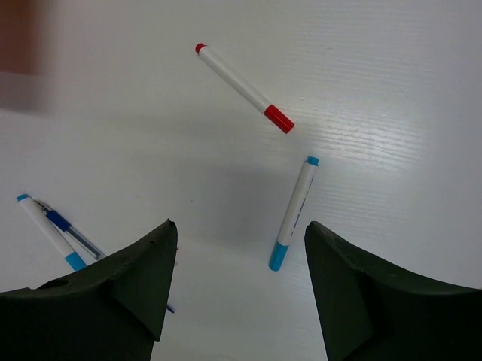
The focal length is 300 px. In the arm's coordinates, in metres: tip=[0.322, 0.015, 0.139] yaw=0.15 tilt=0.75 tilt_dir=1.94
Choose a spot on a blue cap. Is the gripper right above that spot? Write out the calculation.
Blue cap: at (280, 250)
Going straight down, the gripper lands at: (273, 187)
Gap right in the picture ≈ 0.008 m
Gap up in the picture ≈ -0.063 m
Picture right, in the arm's axes = (cos(yaw), sin(yaw)) = (cos(0.15), sin(0.15)) = (0.989, 0.149)
Picture up, in the arm's axes = (-sin(yaw), cos(yaw)) = (-0.149, 0.989)
Move = gap right · picture right + gap up · picture up = 0.008 · (0.989, 0.149) + (-0.063) · (-0.149, 0.989) = (0.017, -0.061) m
New position = tip + move = (0.322, 0.015) + (0.017, -0.061) = (0.339, -0.046) m
Length of the move = √(0.017² + (-0.061)²) = 0.063 m
Lined up (within 0.02 m)? 0.063 ≥ 0.02, so no
